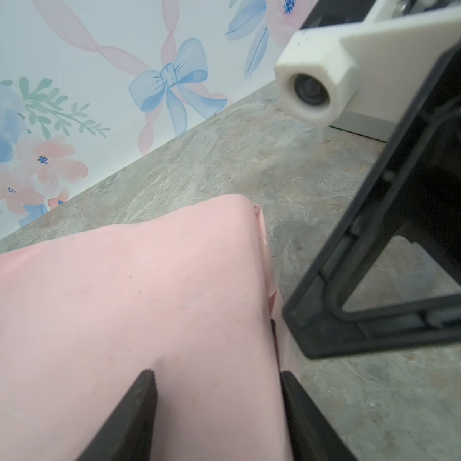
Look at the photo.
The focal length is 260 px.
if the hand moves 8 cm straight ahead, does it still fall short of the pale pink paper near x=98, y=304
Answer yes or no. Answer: no
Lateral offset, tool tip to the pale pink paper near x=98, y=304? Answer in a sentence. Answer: The lateral offset of the pale pink paper near x=98, y=304 from the gripper fingertips is 6.0 cm to the left.
